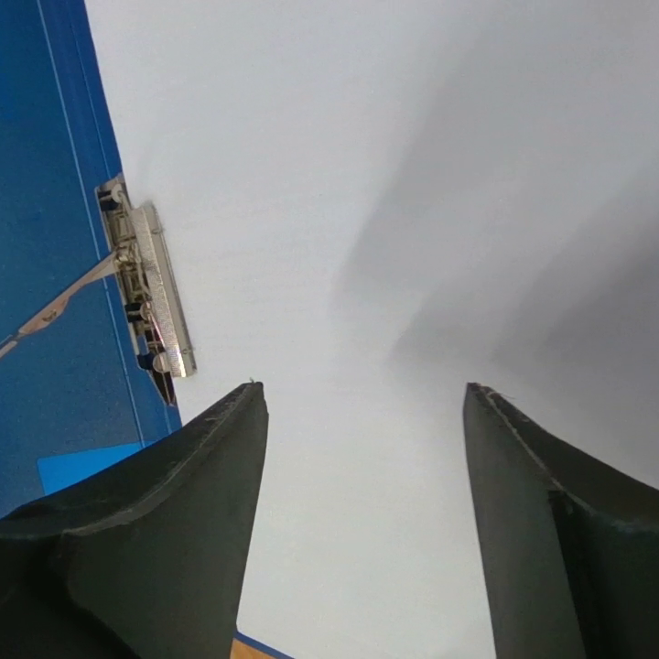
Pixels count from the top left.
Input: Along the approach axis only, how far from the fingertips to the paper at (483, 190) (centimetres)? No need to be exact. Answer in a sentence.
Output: Projected onto the approach axis, the distance from the fingertips to the paper at (483, 190) comes to 4 cm.
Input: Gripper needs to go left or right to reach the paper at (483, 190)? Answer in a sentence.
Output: To center on the paper at (483, 190), the arm must translate right.
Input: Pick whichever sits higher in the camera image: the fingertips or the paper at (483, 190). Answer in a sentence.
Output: The paper at (483, 190) is higher in the camera image.
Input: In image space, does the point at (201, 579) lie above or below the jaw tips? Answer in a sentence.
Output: The point at (201, 579) appears below the jaw tips in the photo.
